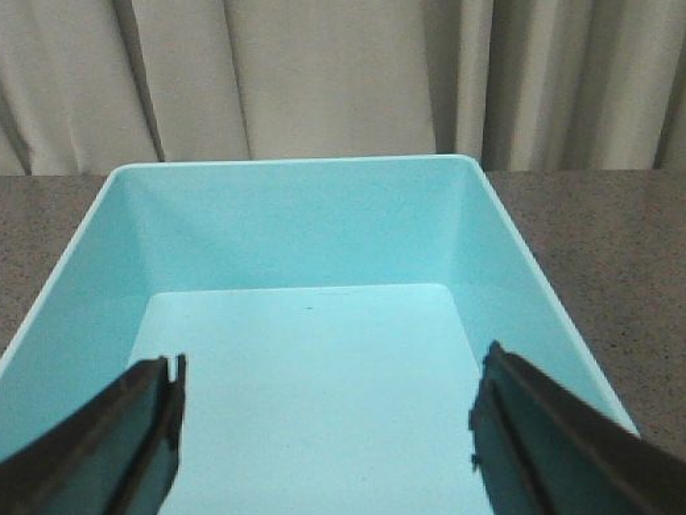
The camera is separated from point [339, 38] by 57.7 centimeters.
distance from point [517, 217] to point [624, 454] is roughly 51.1 centimeters
Point [624, 454] sits 7.9 centimeters from the camera.
The straight-line distance between point [672, 305] and point [228, 114] is 40.2 centimeters.
Between point [517, 217] and point [450, 473], the more distant from the lens is point [517, 217].
The depth of point [228, 114] is 60.4 centimeters.
The z-distance from the camera to point [672, 305] is 46.2 centimeters.
